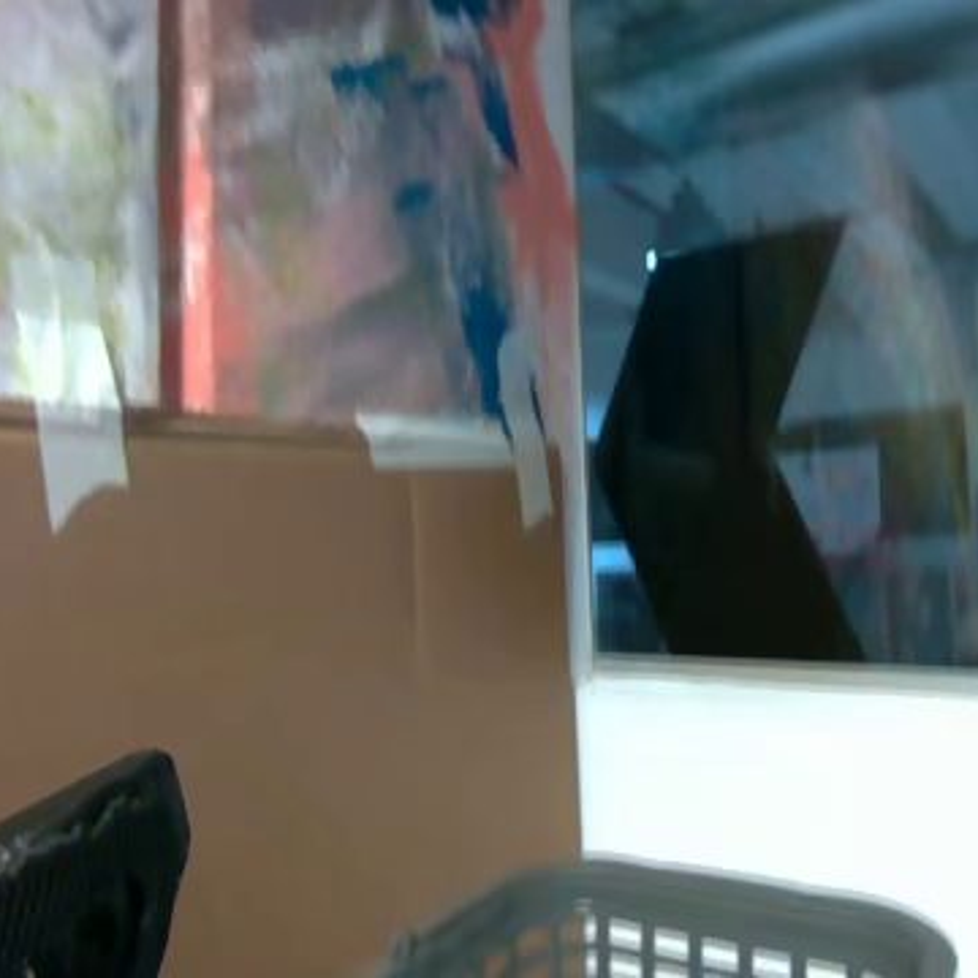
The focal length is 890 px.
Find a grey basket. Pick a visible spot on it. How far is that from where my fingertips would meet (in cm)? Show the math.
Where the fingertips would meet: pixel (589, 801), depth ≈ 9.5 cm
Grey basket: pixel (601, 919), depth ≈ 60.0 cm
Ahead = object depth - fingertip depth = 60.0 - 9.5 = 50.5 cm
Right of the fingertips ≈ 0.3 cm
Down from the fingertips ≈ 26.0 cm
Total distance = √(ahead² + right² + down²) = √(50.5² + 0.3² + 26.0²) = 56.8 cm
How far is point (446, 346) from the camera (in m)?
0.785
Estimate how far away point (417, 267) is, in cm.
76.0
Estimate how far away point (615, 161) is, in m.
0.930
